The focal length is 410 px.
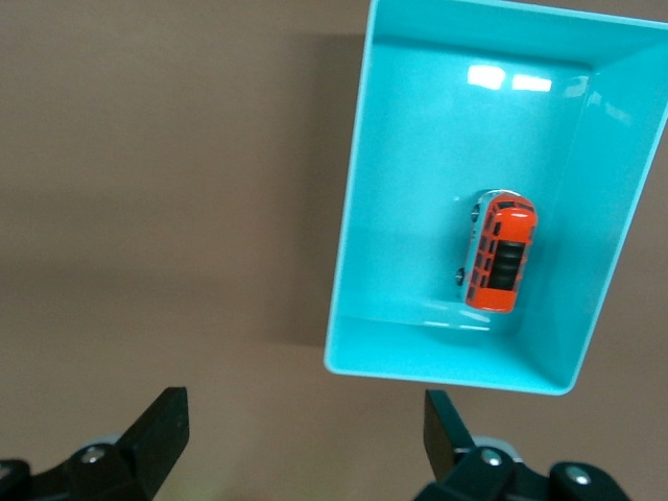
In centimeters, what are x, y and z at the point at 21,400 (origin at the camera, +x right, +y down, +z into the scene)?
(-39.5, 18.6, 50.2)

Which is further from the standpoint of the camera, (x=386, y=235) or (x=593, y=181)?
(x=386, y=235)

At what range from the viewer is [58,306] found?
18.24 inches

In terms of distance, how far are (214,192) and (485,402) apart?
1.349 feet

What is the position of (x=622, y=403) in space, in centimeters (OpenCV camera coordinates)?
(36.2, 19.1, 50.5)

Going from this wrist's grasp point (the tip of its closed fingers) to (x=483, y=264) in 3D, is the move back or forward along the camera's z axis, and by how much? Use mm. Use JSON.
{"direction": "forward", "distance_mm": 235}

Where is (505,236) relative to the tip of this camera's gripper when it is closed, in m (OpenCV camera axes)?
(0.172, -0.075, 0.220)

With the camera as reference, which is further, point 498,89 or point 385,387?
point 385,387

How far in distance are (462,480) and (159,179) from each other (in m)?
0.41

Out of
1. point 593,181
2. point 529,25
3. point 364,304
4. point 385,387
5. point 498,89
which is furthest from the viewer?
point 385,387

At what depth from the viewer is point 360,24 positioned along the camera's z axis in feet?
1.24

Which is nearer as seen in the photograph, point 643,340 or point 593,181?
point 593,181

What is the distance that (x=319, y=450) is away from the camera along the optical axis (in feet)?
1.73

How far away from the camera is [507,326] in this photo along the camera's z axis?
0.47m

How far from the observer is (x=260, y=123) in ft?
1.32

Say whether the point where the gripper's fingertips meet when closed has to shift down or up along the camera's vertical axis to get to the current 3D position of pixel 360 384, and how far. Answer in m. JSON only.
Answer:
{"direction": "down", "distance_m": 0.103}

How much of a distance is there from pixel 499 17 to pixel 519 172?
0.537ft

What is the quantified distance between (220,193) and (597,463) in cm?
59.3

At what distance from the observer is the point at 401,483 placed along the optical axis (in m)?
0.54

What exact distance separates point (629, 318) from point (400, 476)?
0.35 meters

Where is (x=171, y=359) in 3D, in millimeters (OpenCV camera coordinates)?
(-199, 130, 485)

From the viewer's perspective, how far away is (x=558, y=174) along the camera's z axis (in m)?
0.42

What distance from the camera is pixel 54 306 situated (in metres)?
0.46

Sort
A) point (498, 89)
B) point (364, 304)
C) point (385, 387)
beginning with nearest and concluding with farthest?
1. point (498, 89)
2. point (364, 304)
3. point (385, 387)

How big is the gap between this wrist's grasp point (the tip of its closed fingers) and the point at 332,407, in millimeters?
368

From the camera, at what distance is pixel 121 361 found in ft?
1.59

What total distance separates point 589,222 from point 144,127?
0.44 meters
